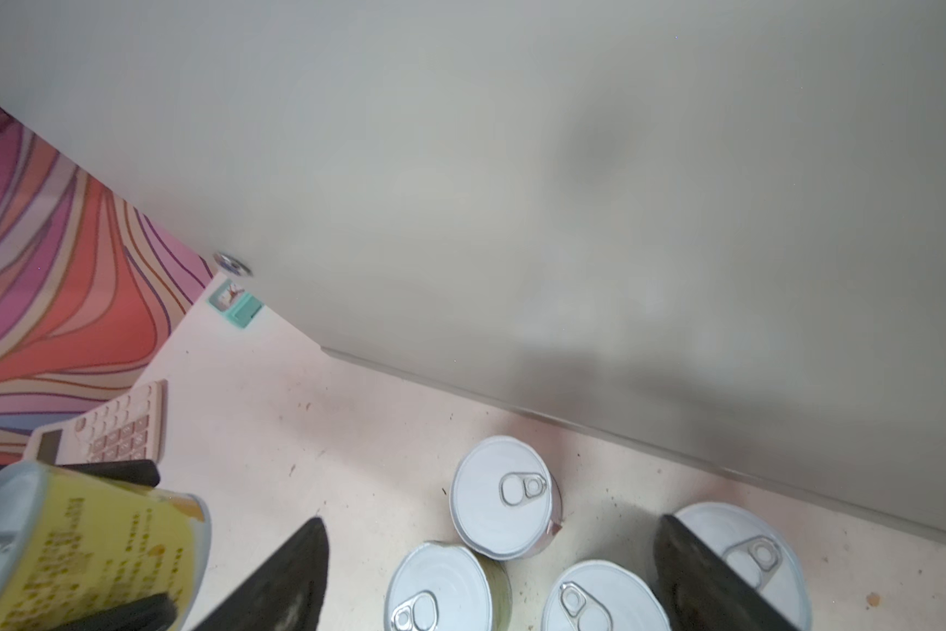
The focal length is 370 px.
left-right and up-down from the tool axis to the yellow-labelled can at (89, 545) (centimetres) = left by 14, then down by 4
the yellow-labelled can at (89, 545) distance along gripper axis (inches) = 1
